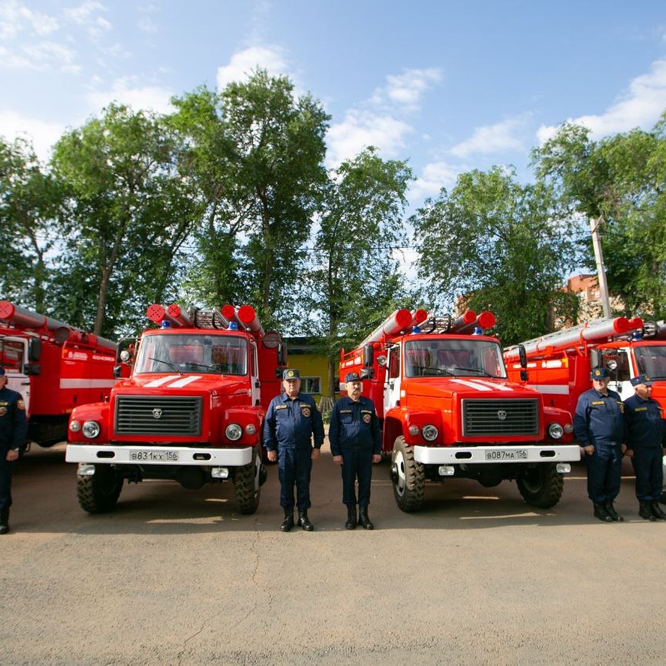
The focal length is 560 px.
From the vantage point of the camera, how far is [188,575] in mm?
4754

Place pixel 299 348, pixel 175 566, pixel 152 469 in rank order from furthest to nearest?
1. pixel 299 348
2. pixel 152 469
3. pixel 175 566

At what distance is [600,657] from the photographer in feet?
10.9

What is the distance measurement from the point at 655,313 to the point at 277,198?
16.5m

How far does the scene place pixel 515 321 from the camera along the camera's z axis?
23828 millimetres

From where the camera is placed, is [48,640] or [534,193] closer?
[48,640]

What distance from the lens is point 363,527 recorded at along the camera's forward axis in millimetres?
6375

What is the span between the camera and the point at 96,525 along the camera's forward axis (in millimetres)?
6379

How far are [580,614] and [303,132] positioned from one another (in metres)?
23.3

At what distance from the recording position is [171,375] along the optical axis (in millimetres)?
7500

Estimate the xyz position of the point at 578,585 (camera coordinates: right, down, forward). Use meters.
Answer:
(1.97, 2.03, 4.53)

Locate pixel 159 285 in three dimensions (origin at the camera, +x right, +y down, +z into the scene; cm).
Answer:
(-789, -216, 2569)

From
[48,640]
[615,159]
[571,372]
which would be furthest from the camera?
[615,159]

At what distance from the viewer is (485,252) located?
2606 centimetres

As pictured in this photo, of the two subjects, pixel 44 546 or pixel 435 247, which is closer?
pixel 44 546

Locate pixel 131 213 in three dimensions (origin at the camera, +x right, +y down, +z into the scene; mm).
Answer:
(-9325, -5502, 26109)

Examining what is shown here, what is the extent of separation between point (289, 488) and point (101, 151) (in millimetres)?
23656

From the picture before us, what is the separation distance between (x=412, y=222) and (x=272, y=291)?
7578 mm

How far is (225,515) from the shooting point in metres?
6.89

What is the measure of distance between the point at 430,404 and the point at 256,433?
2.27 metres

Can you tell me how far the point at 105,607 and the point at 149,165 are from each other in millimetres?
25268

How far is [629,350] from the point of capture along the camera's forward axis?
9680mm
